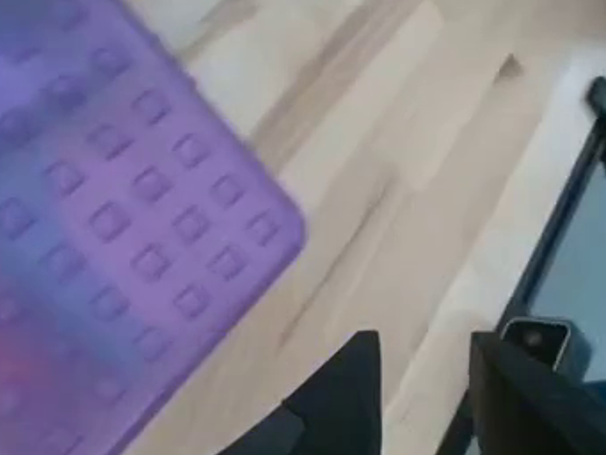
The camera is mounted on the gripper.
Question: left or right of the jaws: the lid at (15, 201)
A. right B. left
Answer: B

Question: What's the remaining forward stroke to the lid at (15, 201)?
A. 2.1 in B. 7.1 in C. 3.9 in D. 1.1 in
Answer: A

